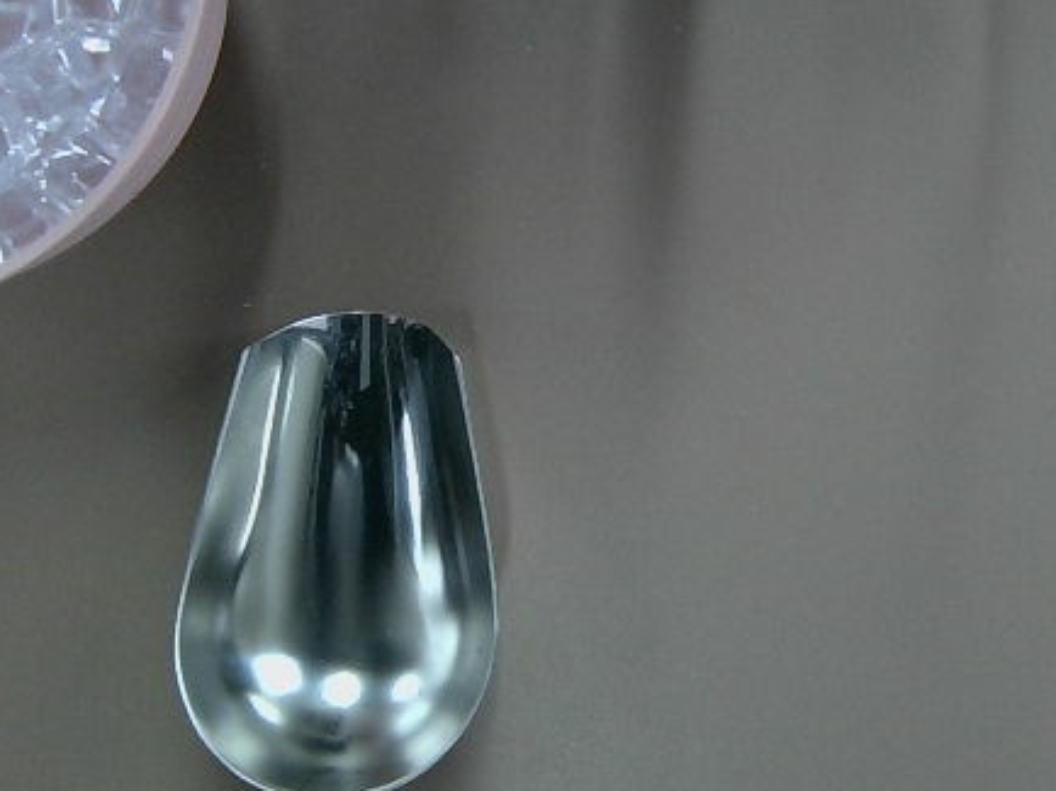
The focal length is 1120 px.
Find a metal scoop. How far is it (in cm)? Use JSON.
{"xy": [334, 621], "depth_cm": 35.3}
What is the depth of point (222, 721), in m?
0.340
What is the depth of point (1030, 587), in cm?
39.1
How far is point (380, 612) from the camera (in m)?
0.355
